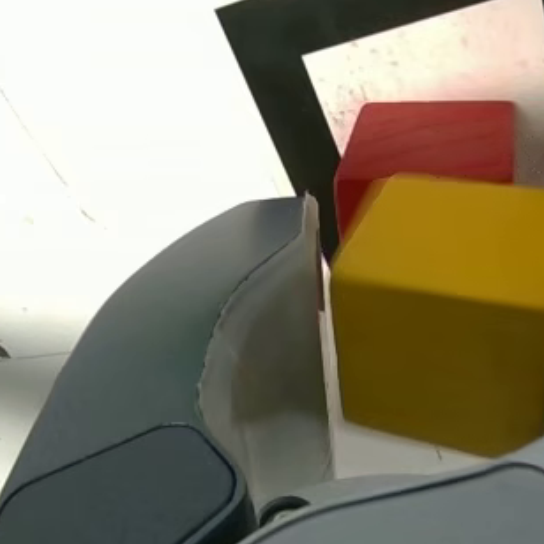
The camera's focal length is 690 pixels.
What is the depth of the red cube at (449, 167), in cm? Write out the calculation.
Real size ~ 4.0 cm
Opposite edges: (337, 169), (512, 166)
Size in pixels = sqrt((512 - 337)**2 + (169 - 166)**2) = 175 px
Depth = focal length * real size / size in pixels = 690 * 4.0 / 175 = 15.8 cm
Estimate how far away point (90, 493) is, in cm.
7.0
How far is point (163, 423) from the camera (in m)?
0.08
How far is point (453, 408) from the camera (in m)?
0.12
